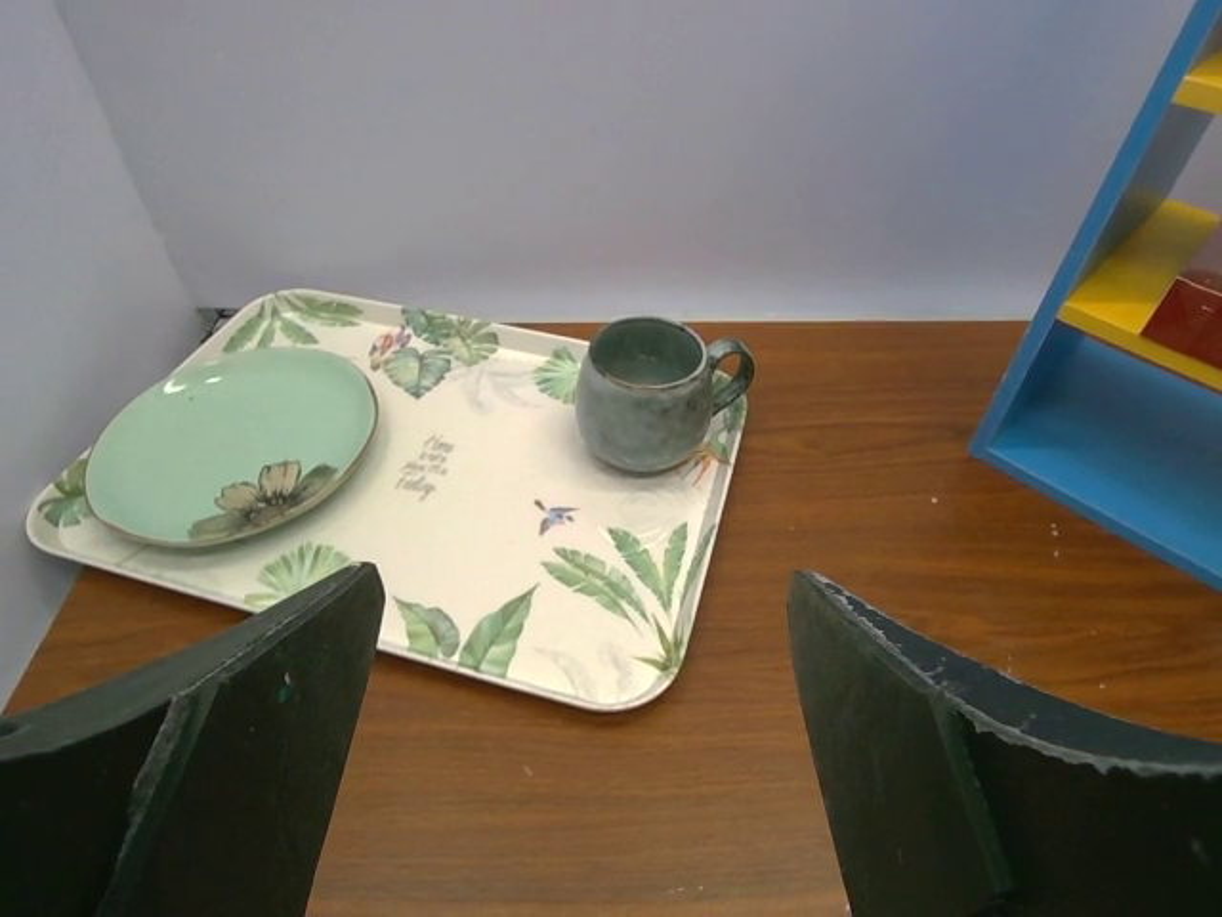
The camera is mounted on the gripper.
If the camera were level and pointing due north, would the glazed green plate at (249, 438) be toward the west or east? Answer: west
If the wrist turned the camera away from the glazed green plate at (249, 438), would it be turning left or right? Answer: right
